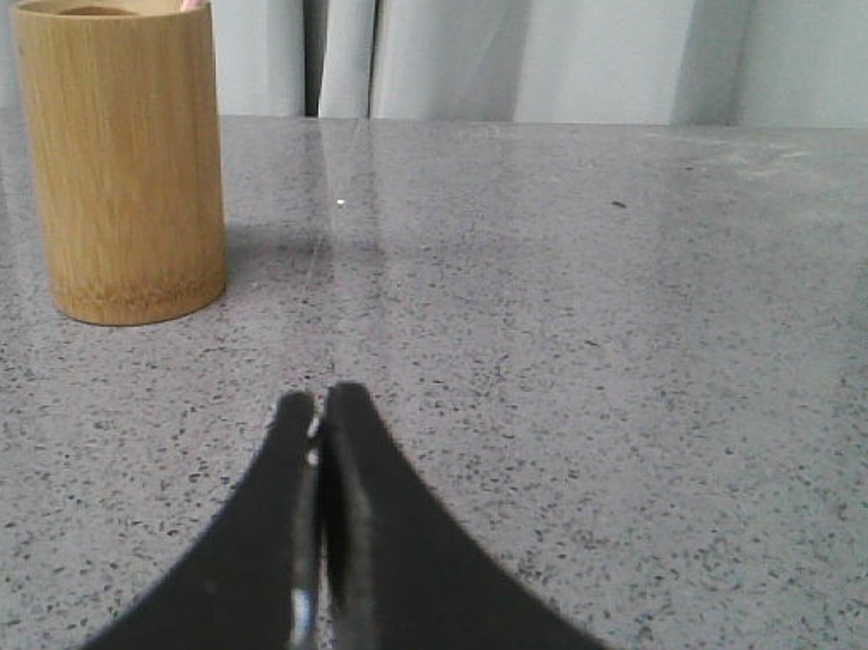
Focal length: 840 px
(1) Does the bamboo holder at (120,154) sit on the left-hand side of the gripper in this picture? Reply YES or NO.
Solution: YES
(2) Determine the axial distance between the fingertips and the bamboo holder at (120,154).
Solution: 21.4 cm
